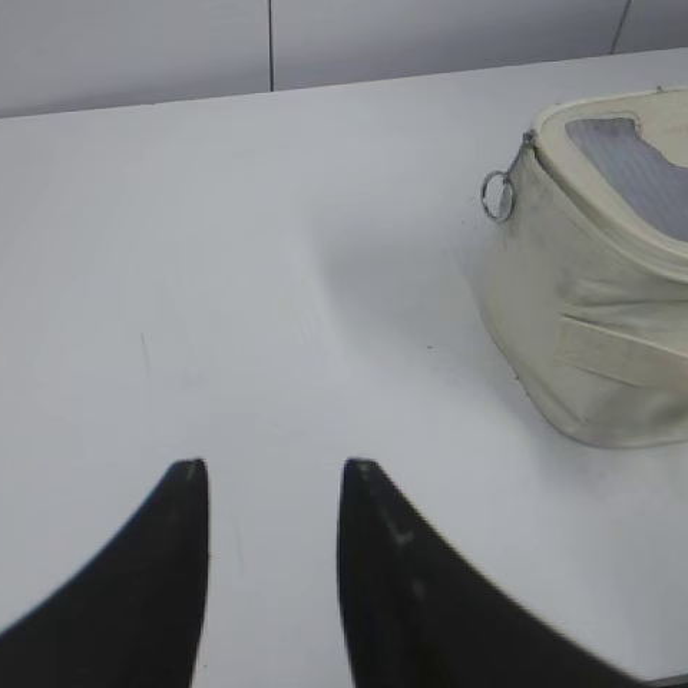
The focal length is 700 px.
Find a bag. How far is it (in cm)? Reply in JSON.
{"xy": [599, 316], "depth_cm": 34.3}
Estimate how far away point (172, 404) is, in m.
0.44
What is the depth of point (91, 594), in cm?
7.8
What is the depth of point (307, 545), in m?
0.37
